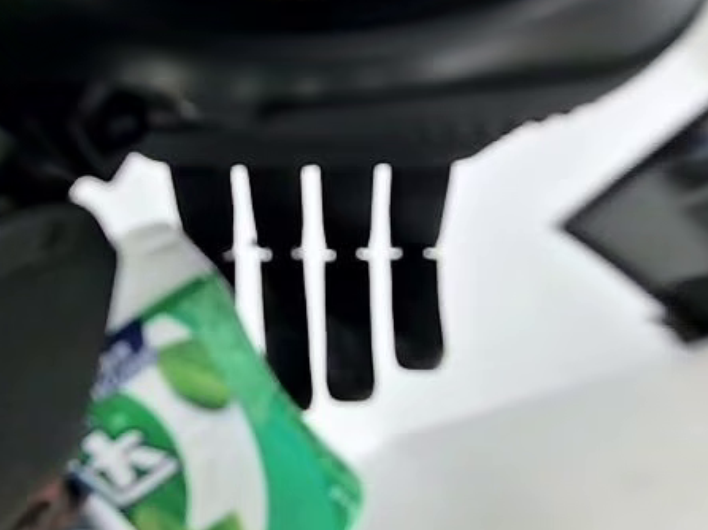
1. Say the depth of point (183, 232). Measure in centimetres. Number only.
12.8
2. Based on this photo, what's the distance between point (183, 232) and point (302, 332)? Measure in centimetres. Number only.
4.2
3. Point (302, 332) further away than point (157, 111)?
yes
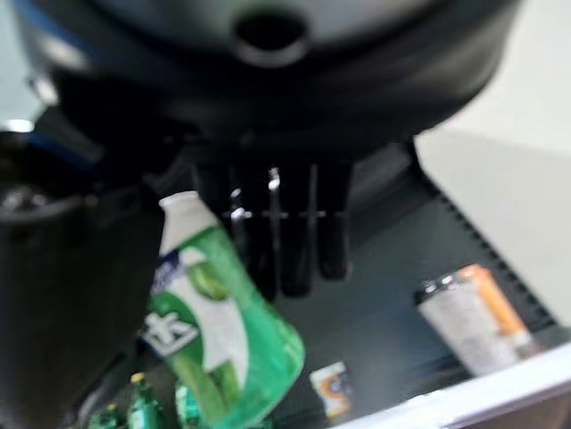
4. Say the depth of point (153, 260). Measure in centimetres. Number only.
7.0
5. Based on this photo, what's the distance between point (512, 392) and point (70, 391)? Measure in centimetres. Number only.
33.3
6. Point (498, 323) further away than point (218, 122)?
yes
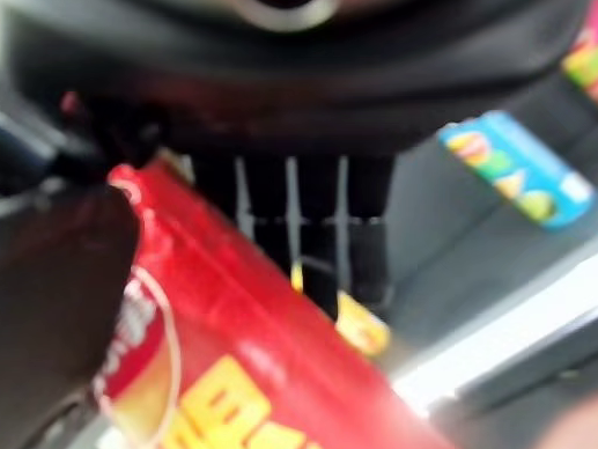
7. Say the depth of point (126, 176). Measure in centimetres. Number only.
8.5
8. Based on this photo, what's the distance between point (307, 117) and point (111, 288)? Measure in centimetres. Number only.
5.1
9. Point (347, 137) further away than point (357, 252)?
no
